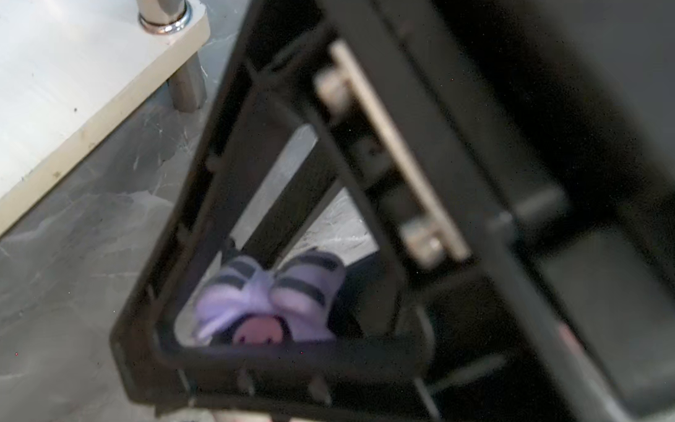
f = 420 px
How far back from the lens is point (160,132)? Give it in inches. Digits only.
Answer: 10.5
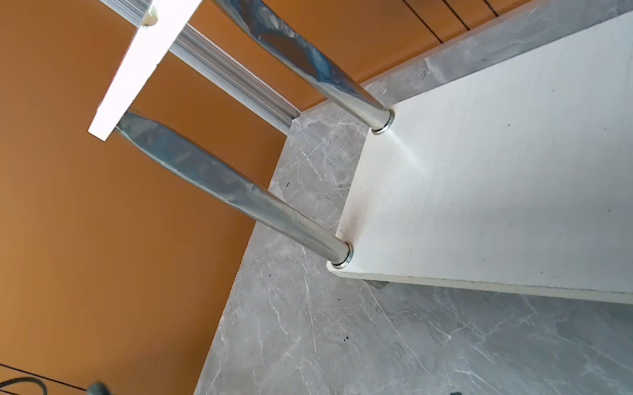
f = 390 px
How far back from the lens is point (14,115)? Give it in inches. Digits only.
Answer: 21.2
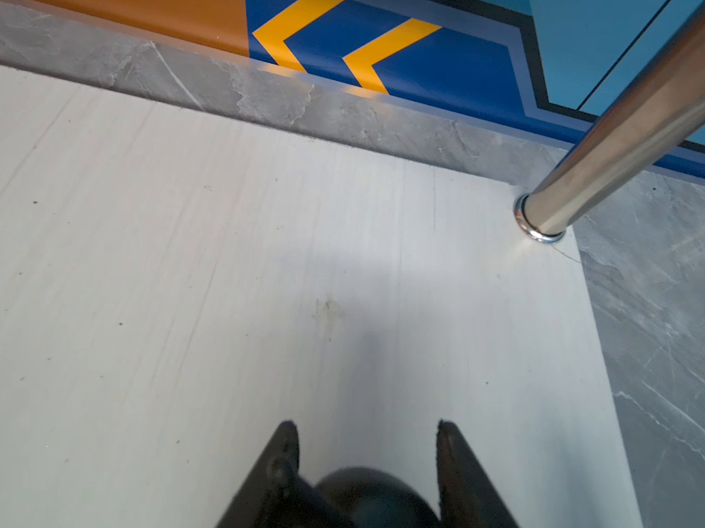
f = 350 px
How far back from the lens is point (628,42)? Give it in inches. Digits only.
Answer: 10.7
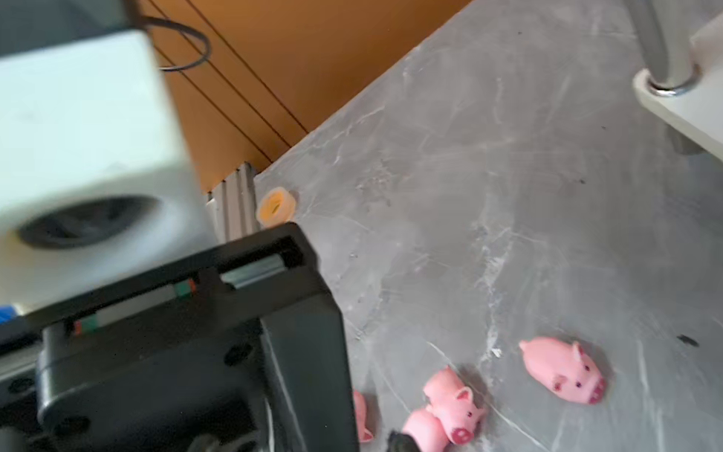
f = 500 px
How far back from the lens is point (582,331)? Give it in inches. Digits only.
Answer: 14.7
